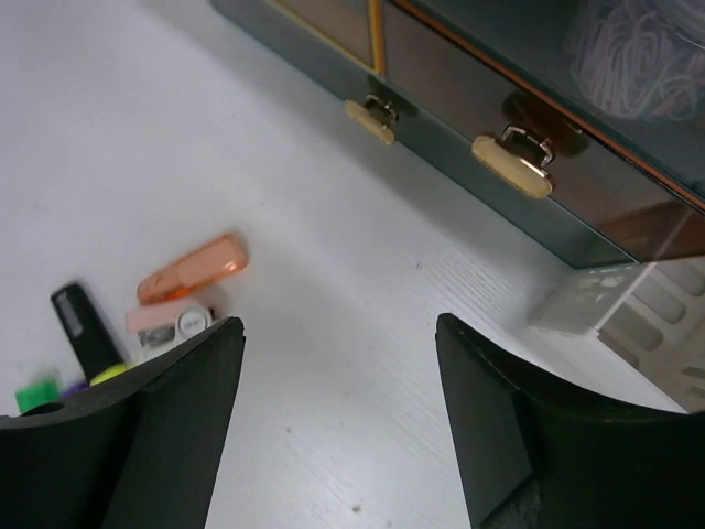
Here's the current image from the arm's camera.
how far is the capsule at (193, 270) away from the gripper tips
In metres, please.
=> Around 0.19 metres to the capsule at (193, 270).
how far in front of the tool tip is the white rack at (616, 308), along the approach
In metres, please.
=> 0.04 metres forward.
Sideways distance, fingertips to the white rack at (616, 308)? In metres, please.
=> That's 0.13 metres to the right.
